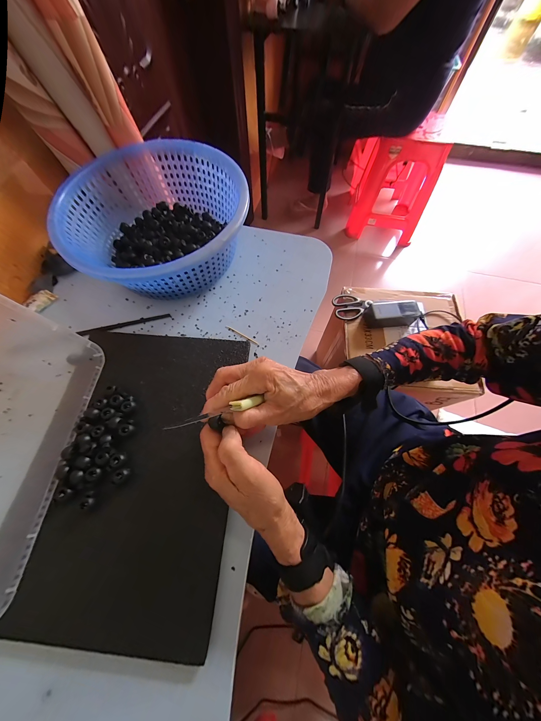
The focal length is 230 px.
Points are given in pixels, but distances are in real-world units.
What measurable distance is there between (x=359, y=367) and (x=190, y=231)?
347 mm

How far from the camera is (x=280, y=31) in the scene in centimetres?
84.8

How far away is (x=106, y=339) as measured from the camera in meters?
0.349

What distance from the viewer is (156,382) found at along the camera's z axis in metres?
0.326

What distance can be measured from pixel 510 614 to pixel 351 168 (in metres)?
2.434

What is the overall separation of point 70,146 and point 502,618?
71.1 centimetres

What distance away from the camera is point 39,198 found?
0.512m

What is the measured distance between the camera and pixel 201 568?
9.59 inches

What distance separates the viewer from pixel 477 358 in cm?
26.1

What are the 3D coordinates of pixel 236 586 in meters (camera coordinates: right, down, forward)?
(-0.035, 0.233, 0.238)

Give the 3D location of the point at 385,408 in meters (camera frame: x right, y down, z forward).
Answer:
(0.215, 0.090, 0.430)

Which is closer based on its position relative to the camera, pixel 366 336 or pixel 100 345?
pixel 100 345

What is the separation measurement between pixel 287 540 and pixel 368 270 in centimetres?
165.9

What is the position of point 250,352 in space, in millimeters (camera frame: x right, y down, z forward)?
(-30, -12, 351)

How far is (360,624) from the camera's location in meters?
0.218

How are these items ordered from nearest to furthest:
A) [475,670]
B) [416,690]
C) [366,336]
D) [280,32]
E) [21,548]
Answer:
[475,670], [416,690], [21,548], [366,336], [280,32]

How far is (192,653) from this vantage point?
0.696 ft

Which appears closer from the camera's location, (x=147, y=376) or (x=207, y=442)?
(x=207, y=442)

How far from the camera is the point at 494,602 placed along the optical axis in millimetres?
153

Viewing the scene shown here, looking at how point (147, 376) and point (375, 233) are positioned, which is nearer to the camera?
point (147, 376)

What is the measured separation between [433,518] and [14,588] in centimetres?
43.2

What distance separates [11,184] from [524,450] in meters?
0.922

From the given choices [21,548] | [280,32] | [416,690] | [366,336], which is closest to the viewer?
[416,690]
